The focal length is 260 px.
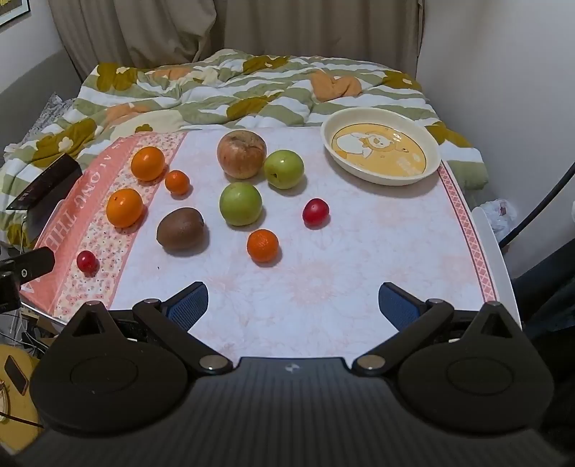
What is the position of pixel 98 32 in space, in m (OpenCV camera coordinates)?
(-1.149, -1.128, 0.975)

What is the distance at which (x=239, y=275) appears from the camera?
29.2 cm

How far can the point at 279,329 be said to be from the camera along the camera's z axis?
0.827 ft

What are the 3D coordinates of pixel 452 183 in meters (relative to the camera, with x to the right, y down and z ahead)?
(0.254, -0.058, 0.363)

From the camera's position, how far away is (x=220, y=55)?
3.921ft

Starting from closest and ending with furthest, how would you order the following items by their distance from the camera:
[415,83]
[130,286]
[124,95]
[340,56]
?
[130,286] < [124,95] < [415,83] < [340,56]

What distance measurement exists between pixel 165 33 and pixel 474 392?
5.441 ft

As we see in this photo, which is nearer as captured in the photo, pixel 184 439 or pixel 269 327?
pixel 184 439

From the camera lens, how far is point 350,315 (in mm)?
259

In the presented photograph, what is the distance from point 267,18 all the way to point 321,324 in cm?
151.9

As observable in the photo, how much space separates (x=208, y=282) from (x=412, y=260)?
239mm

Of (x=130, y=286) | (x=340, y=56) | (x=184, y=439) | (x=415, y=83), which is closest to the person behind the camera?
(x=184, y=439)

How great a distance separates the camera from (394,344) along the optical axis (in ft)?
0.203

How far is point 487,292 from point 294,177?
0.289 metres

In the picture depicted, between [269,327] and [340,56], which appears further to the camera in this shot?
[340,56]

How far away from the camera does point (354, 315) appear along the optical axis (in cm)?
25.9

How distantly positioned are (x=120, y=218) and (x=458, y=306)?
1.445 feet

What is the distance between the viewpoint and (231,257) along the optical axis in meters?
0.307

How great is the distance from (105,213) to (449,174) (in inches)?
21.92

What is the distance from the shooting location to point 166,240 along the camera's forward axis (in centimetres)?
29.3

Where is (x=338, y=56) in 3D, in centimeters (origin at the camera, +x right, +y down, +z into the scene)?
(27.6, -95.3, 132.9)

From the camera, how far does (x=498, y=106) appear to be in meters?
0.639

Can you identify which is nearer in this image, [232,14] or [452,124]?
[452,124]
